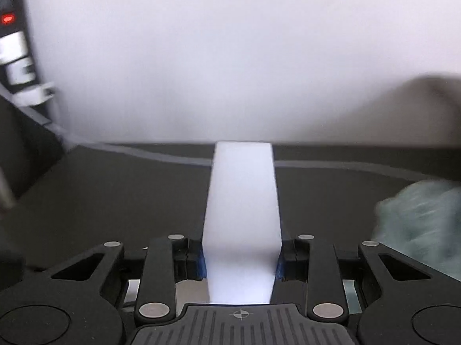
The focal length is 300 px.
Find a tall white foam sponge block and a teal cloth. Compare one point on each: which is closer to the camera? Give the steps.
Tall white foam sponge block: pixel (241, 229), depth ≈ 10.7 cm
Teal cloth: pixel (430, 222), depth ≈ 25.8 cm
Comparison: 10.7 < 25.8
Closer: tall white foam sponge block
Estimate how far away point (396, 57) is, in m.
0.37
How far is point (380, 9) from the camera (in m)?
0.34
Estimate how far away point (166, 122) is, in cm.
52.9
